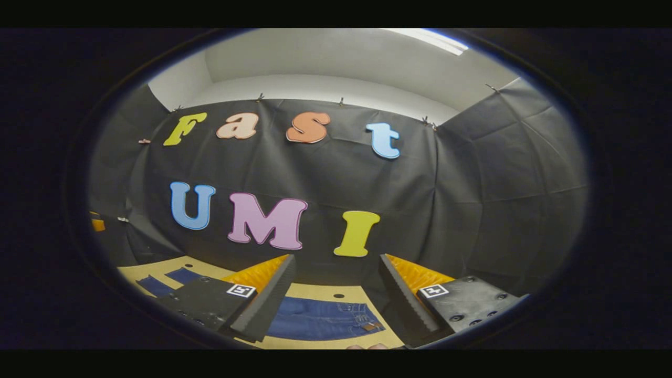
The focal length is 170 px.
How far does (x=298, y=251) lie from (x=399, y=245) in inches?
18.84

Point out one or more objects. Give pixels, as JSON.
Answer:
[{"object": "waist", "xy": [362, 318]}]

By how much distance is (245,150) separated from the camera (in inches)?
28.10

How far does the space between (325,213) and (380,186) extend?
28.9 centimetres

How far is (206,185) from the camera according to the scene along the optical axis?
0.634 meters

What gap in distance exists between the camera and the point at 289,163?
2.361ft

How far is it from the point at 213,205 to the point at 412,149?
1.062 meters

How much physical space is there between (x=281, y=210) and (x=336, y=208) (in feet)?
0.793

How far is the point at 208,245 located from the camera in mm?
624

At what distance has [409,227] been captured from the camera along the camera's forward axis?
29.53 inches

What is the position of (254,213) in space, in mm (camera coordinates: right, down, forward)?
(-363, 102, 676)

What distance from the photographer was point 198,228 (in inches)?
23.87

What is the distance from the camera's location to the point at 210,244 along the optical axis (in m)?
0.630

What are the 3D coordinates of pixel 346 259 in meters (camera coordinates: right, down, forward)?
(0.043, 0.349, 0.728)

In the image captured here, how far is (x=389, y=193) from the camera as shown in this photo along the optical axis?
74.8cm
